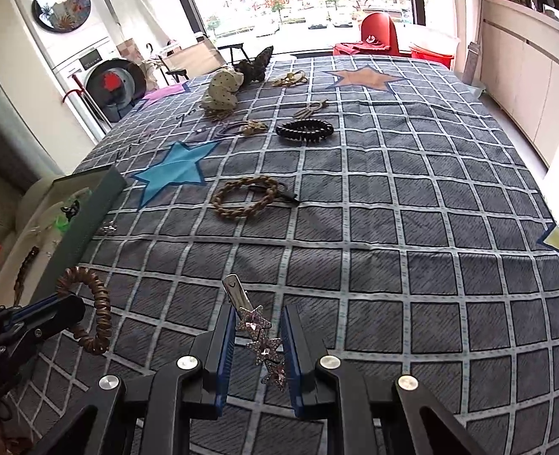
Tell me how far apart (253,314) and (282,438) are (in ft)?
0.252

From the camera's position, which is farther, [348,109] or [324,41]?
[324,41]

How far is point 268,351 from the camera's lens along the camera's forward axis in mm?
118

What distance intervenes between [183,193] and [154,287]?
0.107 metres

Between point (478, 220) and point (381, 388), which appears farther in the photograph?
point (478, 220)

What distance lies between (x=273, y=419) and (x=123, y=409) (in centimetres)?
9.7

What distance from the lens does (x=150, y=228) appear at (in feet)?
0.770

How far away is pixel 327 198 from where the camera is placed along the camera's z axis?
21.6cm

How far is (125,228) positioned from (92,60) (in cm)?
181.9

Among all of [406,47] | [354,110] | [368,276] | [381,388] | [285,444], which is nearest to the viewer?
[381,388]

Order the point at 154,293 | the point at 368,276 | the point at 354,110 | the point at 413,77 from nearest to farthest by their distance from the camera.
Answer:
the point at 368,276 → the point at 154,293 → the point at 354,110 → the point at 413,77

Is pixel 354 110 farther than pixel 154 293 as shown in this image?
Yes

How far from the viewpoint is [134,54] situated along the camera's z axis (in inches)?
59.14

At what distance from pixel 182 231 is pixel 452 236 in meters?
0.228

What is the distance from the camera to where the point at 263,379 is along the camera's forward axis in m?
0.136

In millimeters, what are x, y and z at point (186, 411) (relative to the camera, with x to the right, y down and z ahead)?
(-26, 53, 58)

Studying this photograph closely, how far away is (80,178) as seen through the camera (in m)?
0.314

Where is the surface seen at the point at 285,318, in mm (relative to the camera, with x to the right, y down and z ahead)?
(3, 38, 107)

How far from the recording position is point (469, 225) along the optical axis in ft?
0.569

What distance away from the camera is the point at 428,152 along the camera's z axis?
23.3 cm

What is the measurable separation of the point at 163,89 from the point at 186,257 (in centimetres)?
60.6

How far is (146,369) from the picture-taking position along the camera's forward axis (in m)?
0.148

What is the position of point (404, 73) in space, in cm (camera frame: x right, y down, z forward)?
(23.6, -28.7, 38.0)
